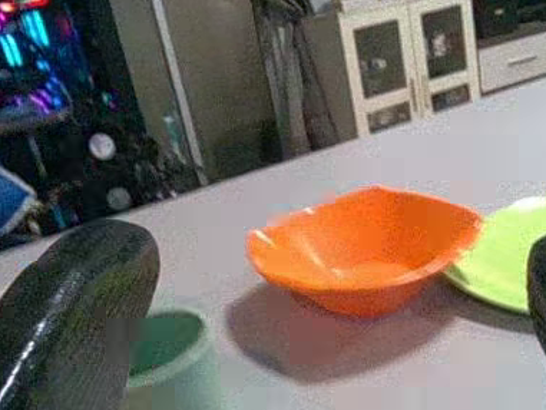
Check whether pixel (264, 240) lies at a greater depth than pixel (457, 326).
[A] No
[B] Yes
B
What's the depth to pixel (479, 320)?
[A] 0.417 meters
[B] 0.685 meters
A
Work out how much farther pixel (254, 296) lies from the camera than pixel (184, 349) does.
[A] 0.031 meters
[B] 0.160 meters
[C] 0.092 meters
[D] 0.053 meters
B
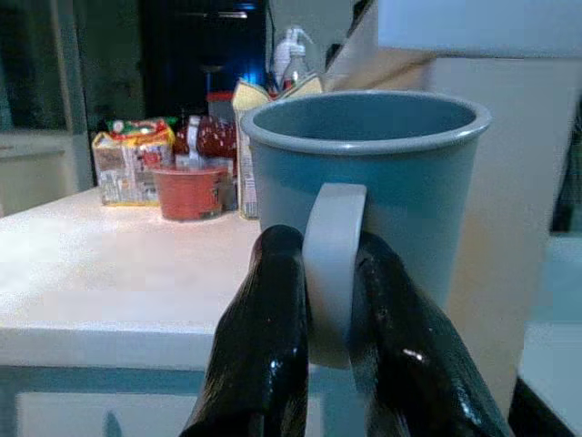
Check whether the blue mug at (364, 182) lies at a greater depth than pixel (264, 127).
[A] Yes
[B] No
B
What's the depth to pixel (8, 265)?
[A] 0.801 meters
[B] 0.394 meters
B
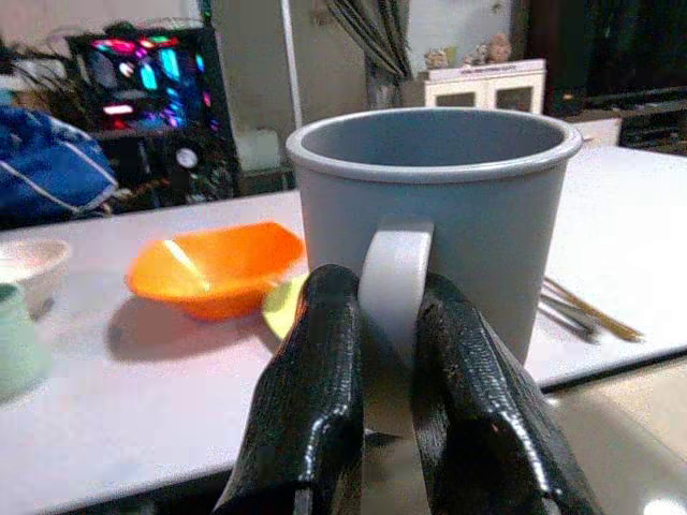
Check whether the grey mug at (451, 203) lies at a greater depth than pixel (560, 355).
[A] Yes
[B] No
B
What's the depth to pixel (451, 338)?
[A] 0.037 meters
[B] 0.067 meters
B
